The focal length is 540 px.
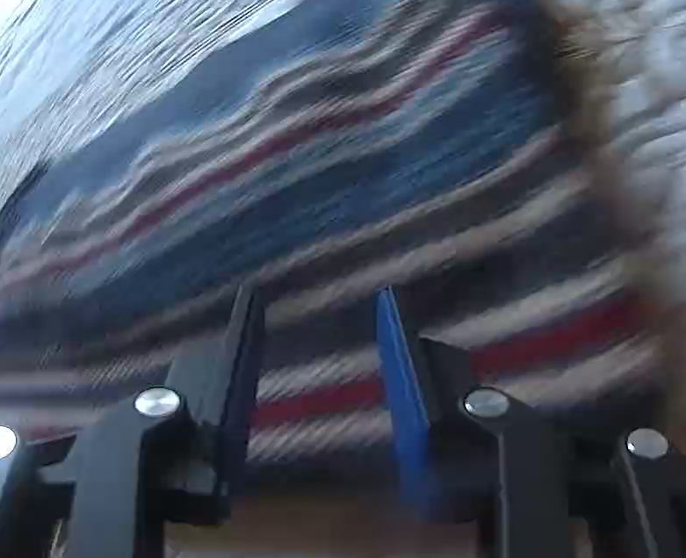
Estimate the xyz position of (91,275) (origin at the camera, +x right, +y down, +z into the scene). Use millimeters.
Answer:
(-152, 3, 304)

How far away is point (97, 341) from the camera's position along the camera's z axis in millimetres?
281

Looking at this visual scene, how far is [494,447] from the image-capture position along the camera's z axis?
0.235ft

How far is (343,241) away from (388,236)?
0.067 feet

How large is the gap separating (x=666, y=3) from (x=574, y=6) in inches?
1.70

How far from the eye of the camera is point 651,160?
0.539 feet

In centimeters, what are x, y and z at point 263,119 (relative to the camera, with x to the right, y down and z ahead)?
(-4.2, -8.3, 27.0)

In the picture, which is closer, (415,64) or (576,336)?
(576,336)

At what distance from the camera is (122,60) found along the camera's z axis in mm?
498

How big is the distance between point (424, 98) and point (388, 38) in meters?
0.049

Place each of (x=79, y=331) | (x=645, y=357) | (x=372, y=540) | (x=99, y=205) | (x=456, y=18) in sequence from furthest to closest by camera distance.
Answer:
1. (x=99, y=205)
2. (x=79, y=331)
3. (x=456, y=18)
4. (x=372, y=540)
5. (x=645, y=357)

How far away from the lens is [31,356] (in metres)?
0.318

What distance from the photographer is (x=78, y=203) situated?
35.5cm

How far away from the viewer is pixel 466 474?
70 mm

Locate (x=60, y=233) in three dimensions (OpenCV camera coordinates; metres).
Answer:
(-0.204, -0.026, 0.352)

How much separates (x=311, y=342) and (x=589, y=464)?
144 mm

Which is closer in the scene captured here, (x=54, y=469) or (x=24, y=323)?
(x=54, y=469)

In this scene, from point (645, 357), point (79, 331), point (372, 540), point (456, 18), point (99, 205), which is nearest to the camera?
point (645, 357)

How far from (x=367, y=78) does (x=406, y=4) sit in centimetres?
4.3

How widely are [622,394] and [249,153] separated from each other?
0.668 feet

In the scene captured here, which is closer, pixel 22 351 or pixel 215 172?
pixel 215 172

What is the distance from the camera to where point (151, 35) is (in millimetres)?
473

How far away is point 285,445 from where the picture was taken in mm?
195
